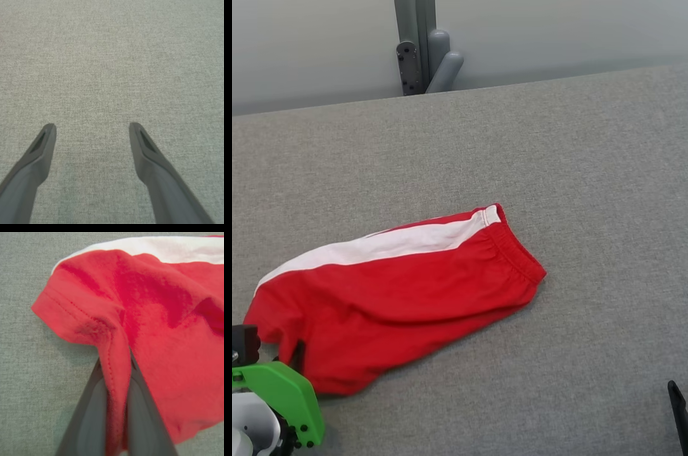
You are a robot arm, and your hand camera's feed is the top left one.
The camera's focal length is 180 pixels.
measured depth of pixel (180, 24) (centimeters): 22.6
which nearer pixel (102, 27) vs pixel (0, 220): pixel (0, 220)
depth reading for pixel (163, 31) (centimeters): 21.4
